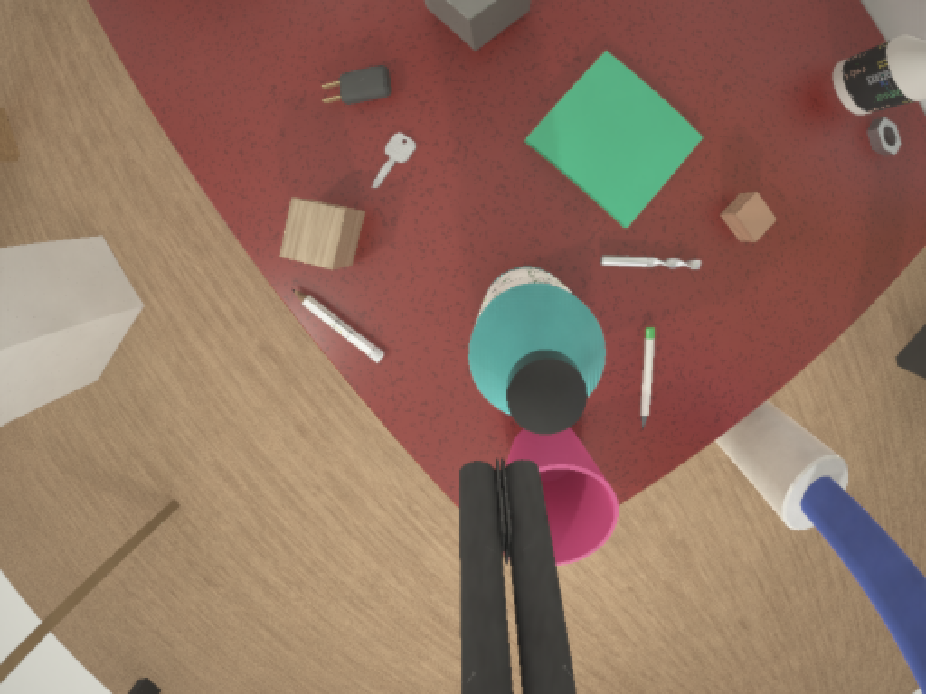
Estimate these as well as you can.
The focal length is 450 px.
> State whether the key at (x=395, y=154) appears left or right of the gripper.
Options: left | right
left
> Approach-axis distance from fingertips to the pen at (x=648, y=375), please.
Options: 23 inches | 7 inches | 4 inches | 13 inches
7 inches
> To aim at the cup at (x=570, y=492), where should the TCP go, across and up or down?
Options: left 3 inches / up 7 inches | right 3 inches / down 7 inches | left 3 inches / down 7 inches | right 3 inches / up 7 inches
right 3 inches / down 7 inches
> The tile at (x=615, y=138) sits on which side of the fingers, left or right?
Options: right | left
right
> Tell me whether the tile at (x=615, y=138) is above or below the gripper axis in the wrist view, and how far.
Options: down 3 inches | up 3 inches
up 3 inches
